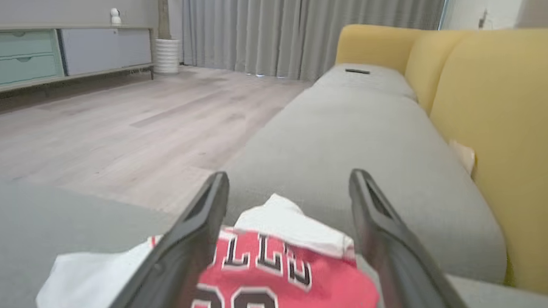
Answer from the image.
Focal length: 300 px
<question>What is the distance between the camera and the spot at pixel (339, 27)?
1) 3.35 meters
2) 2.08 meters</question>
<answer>1)</answer>
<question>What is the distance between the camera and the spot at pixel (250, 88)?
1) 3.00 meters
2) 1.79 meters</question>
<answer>1)</answer>
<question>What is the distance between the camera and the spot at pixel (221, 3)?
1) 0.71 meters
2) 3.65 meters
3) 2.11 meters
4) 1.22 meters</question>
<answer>2)</answer>
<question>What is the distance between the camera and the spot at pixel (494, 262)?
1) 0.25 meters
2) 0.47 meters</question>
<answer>2)</answer>
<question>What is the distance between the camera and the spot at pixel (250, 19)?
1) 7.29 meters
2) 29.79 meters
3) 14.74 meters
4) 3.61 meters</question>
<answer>4)</answer>
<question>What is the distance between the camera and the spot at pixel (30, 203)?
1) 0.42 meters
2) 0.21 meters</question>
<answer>1)</answer>
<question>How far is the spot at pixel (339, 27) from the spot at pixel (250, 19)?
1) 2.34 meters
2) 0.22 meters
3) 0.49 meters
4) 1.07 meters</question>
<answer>4)</answer>
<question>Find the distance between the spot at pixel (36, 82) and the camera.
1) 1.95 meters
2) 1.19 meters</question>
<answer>1)</answer>
